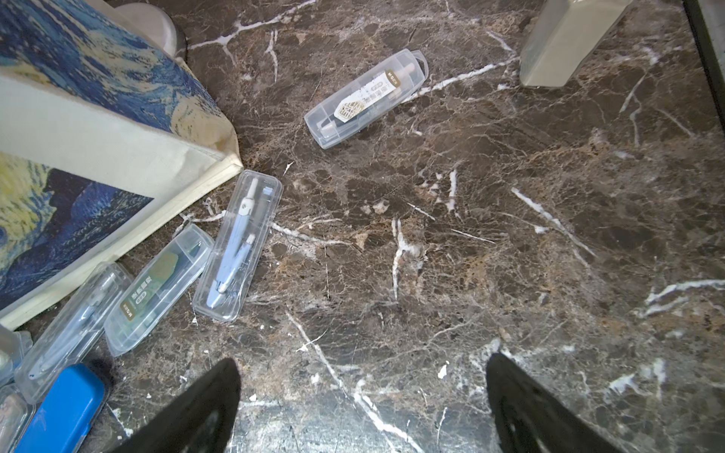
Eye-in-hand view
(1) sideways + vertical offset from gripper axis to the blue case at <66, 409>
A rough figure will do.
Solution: Go 28 cm left and 17 cm down.
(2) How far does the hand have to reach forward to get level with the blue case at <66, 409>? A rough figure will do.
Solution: About 8 cm along the axis.
